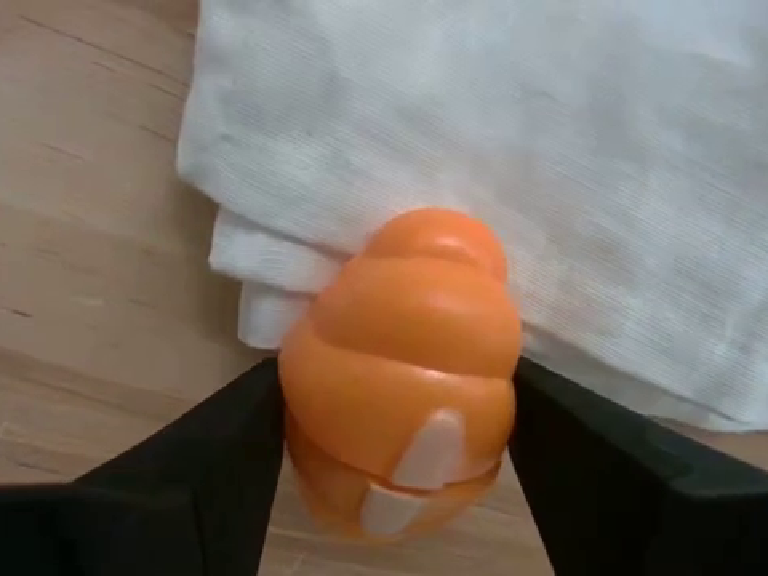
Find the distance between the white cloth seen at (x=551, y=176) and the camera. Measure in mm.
That's 97 mm.

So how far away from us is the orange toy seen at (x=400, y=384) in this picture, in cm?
I'd estimate 8 cm.

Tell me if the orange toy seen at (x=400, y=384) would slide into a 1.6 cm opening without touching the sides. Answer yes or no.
no

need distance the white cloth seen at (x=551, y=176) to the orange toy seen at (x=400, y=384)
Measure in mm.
Around 49 mm, point to point.

